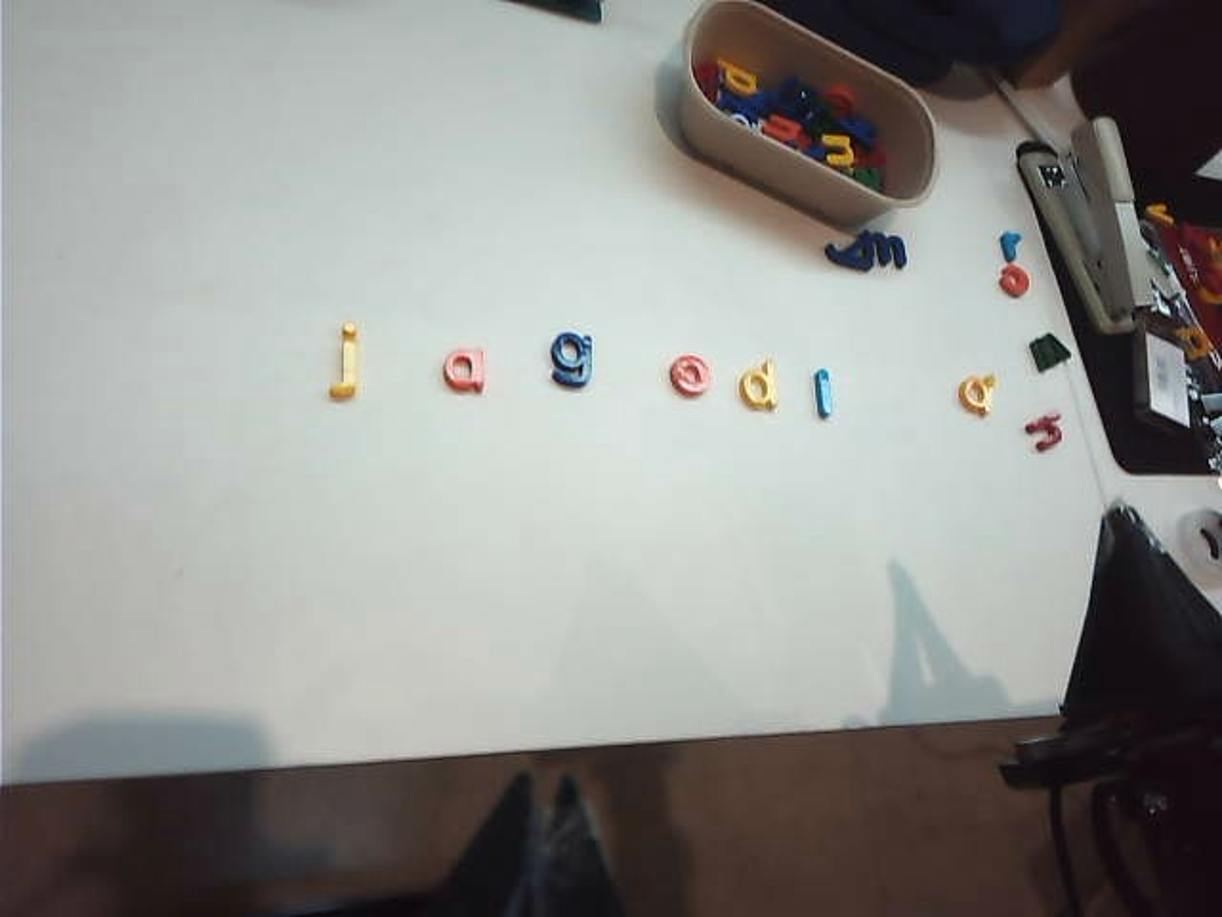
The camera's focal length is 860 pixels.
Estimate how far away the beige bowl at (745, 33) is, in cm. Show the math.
Actual span ≈ 18.5 cm
Opposite edges: (685, 57), (930, 182)
Apparent span = sqrt((930 - 685)^2 + (182 - 57)^2) = 275 px
Depth = focal length * actual span / apparent span = 860 * 18.5 / 275 = 57.9 cm
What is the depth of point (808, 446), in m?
0.53
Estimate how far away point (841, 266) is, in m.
0.59
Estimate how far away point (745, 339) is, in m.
0.54
